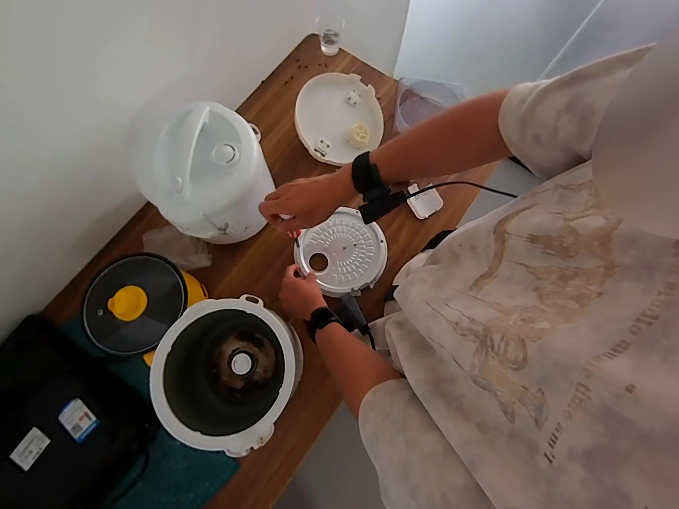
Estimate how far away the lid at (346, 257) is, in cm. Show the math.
Opposite edges: (293, 252), (387, 252)
True size ≈ 20.5 cm
Size in the image = 387 - 293 = 94 px
Focal length ≈ 310 px
Distance from the camera = focal length × true size / size in the image = 310 × 20.5 / 94 = 67.6 cm
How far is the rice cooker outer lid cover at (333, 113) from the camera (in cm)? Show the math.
Opposite edges: (340, 72), (340, 167)
True size ≈ 21.9 cm
Size in the image = 167 - 72 = 95 px
Distance from the camera = focal length × true size / size in the image = 310 × 21.9 / 95 = 71.5 cm
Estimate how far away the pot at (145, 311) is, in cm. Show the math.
Opposite edges: (92, 343), (175, 264)
True size ≈ 20.8 cm
Size in the image = √((175 - 92)² + (343 - 264)²) = 115 px
Distance from the camera = focal length × true size / size in the image = 310 × 20.8 / 115 = 56.1 cm
